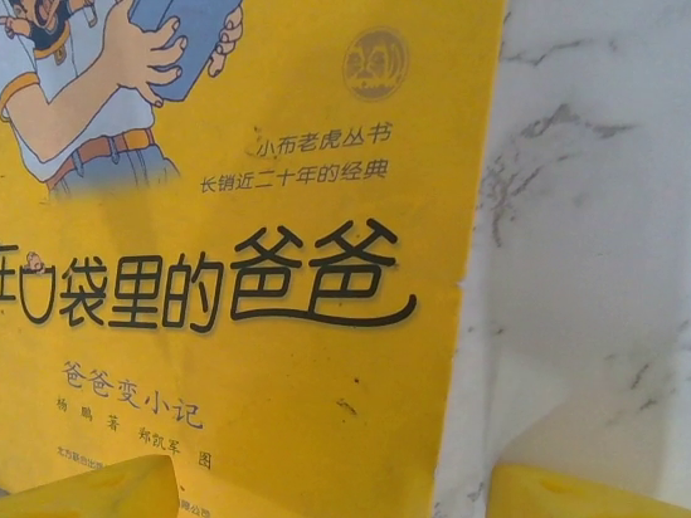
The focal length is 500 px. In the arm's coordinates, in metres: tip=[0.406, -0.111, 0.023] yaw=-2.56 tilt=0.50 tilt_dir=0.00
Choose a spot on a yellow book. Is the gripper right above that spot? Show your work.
Yellow book: at (203, 194)
Spot straight below the gripper: (334, 484)
Offset right in the picture ≈ -0.028 m
Offset up in the picture ≈ 0.053 m
Picture right, in the arm's axes = (cos(yaw), sin(yaw)) = (cos(-2.56), sin(-2.56)) = (-0.836, -0.549)
Picture up, in the arm's axes = (-sin(yaw), cos(yaw)) = (0.549, -0.836)
Move = offset right * picture right + offset up * picture up = -0.028 * (-0.836, -0.549) + 0.053 * (0.549, -0.836) = (0.053, -0.029) m
New position = tip + move = (0.406, -0.111) + (0.053, -0.029) = (0.459, -0.140) m
Distance to move = sqrt(0.053^2 + (-0.029)^2) = 0.060 m
Lined up (within 0.02 m)? 0.060 >= 0.02, so no
